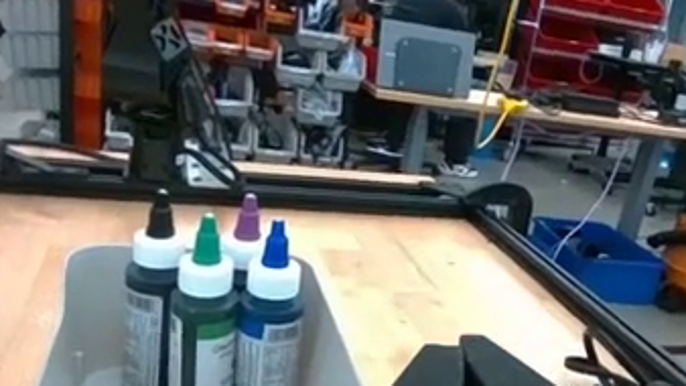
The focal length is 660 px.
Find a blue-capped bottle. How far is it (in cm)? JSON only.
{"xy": [272, 297], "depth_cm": 33.9}
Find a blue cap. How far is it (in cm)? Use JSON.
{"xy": [277, 242], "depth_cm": 33.8}
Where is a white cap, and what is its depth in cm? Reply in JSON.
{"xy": [155, 252], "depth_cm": 34.8}
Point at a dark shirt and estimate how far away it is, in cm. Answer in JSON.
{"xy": [425, 9], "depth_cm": 246.1}
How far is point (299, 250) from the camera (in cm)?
62.8
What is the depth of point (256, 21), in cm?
214.2
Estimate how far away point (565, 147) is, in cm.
503.2
